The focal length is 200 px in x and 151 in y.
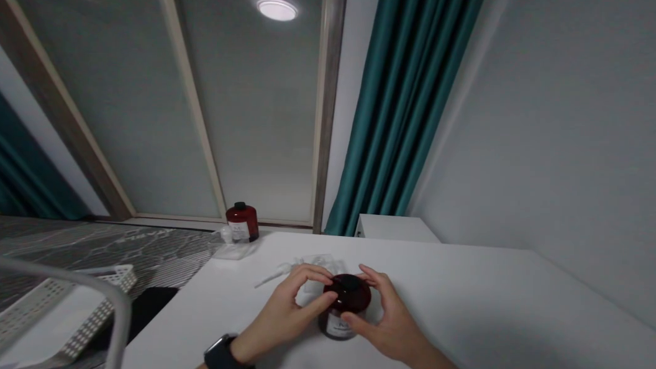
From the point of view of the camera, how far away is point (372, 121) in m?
1.024

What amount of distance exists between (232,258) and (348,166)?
0.892 metres

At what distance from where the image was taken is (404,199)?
1276mm

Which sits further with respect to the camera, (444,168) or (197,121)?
(197,121)

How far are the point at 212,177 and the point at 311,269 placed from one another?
5.217 ft

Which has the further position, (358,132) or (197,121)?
(197,121)

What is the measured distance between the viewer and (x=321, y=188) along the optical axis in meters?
1.413

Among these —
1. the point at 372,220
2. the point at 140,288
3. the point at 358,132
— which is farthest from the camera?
the point at 372,220

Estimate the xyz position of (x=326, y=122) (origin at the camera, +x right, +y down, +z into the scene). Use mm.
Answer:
(-8, -480, 1176)

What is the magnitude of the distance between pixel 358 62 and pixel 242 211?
43.83 inches

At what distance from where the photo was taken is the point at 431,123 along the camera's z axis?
1.016 meters

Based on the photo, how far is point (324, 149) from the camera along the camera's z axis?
4.116 ft

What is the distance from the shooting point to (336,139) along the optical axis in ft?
3.863

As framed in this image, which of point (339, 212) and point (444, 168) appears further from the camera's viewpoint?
point (339, 212)

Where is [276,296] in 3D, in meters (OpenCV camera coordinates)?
(-0.069, 0.201, 0.252)

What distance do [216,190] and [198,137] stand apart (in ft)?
1.915

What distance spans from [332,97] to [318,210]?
1002 mm

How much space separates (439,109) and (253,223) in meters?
1.081

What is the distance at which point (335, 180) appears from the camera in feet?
4.282

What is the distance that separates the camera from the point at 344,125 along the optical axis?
3.687 ft

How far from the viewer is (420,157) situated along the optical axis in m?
1.124

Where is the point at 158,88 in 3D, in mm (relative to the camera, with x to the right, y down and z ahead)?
(-1026, -772, 1254)

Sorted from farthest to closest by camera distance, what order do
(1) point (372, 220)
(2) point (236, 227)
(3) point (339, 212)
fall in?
(3) point (339, 212) > (1) point (372, 220) > (2) point (236, 227)
